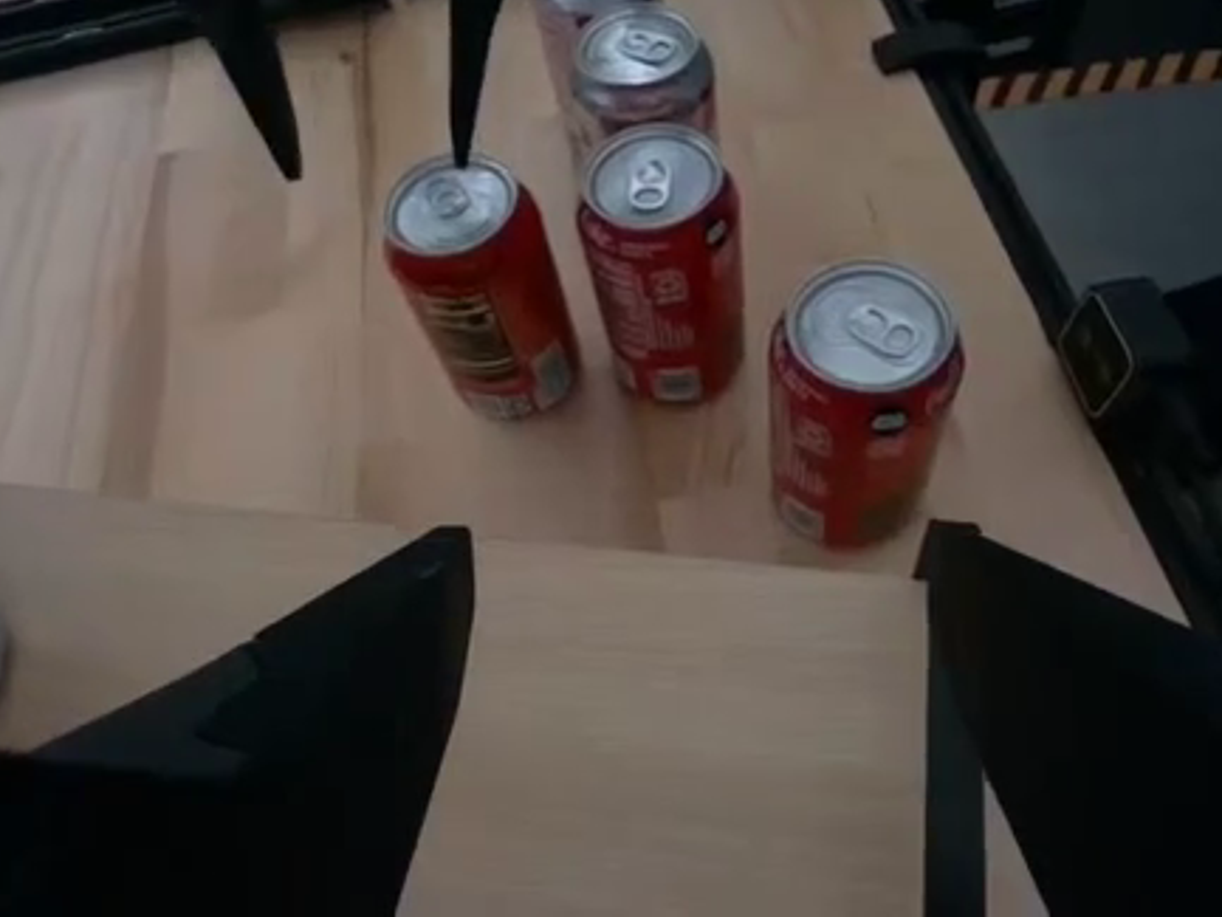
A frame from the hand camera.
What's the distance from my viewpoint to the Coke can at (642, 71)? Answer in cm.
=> Roughly 38.0 centimeters.
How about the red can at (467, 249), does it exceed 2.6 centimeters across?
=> Yes.
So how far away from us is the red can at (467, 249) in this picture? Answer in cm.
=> Roughly 34.7 centimeters.
